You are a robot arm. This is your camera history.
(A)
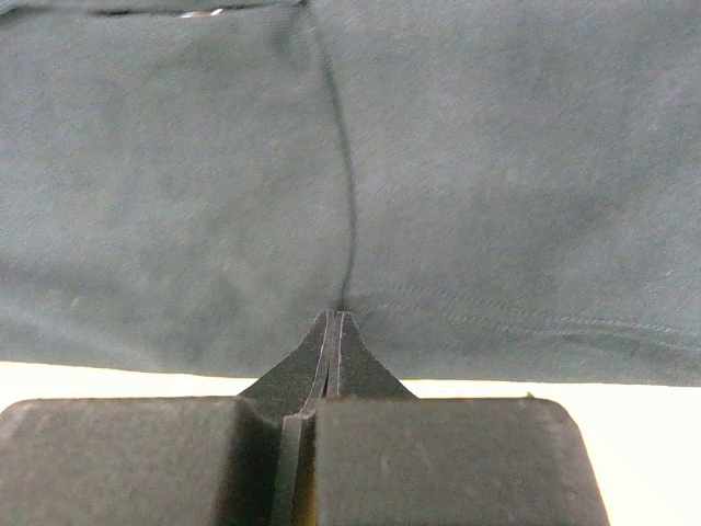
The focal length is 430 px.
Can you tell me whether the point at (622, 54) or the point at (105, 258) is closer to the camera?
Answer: The point at (622, 54) is closer to the camera.
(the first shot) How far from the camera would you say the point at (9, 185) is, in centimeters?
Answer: Maybe 14.8 cm.
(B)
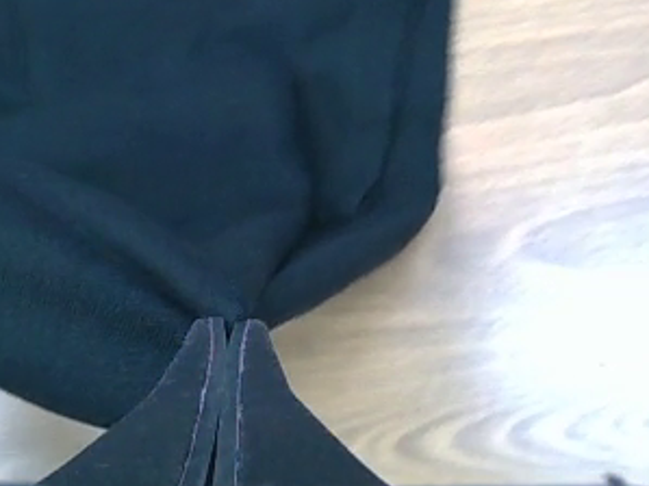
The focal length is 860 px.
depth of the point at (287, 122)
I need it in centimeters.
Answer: Somewhere near 34.6 cm.
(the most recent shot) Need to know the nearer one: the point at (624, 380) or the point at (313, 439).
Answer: Pretty sure it's the point at (313, 439).
